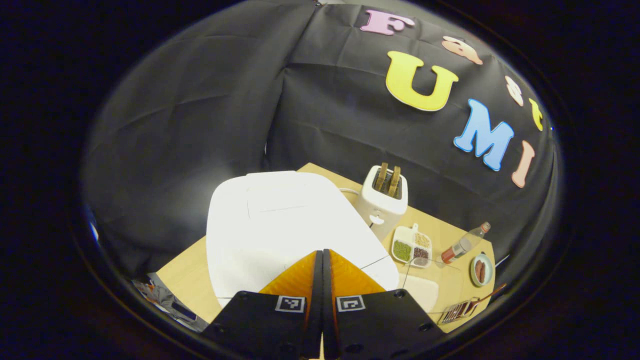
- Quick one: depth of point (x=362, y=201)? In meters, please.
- 0.421m
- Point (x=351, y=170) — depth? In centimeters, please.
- 84.7cm
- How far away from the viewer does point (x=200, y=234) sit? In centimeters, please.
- 78.1cm
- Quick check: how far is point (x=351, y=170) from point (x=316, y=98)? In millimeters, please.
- 480mm
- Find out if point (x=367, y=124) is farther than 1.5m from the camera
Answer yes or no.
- no
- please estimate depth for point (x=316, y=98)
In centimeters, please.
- 71.6cm
